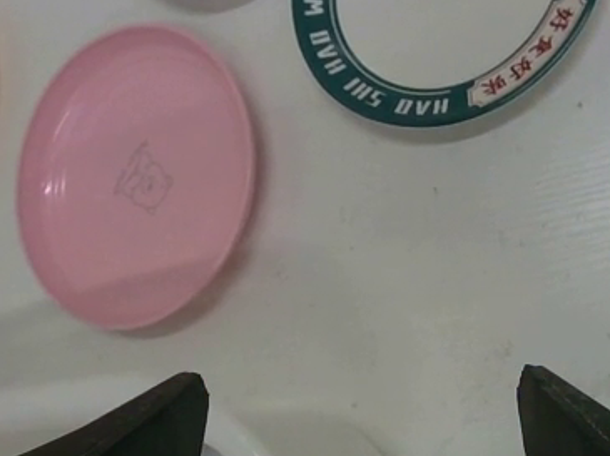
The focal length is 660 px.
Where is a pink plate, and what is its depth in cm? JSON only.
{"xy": [137, 159], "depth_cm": 44.6}
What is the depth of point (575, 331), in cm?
33.5
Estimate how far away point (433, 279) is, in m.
0.366
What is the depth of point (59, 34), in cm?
48.7
